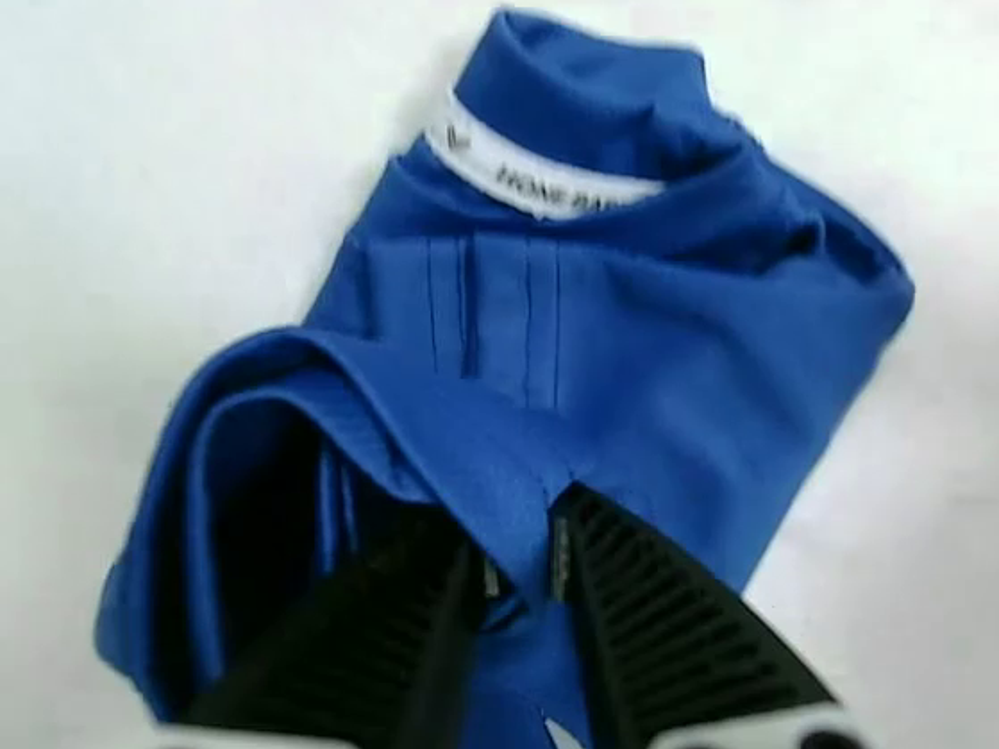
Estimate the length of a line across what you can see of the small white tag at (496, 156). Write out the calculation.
True size ≈ 4.8 cm
Endpoints: (427, 127), (614, 206)
Apparent size = √((614 - 427)² + (206 - 127)²) = 203 px
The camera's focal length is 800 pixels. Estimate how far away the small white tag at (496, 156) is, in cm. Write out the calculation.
Depth = focal length × true size / apparent size = 800 × 4.8 / 203 = 18.9 cm
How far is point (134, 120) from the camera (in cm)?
19.8
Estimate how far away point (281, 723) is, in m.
0.080
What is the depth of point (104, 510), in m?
0.218
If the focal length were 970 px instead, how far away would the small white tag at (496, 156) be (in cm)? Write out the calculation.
Depth = focal length × true size / apparent size = 970 × 4.8 / 203 = 22.9 cm
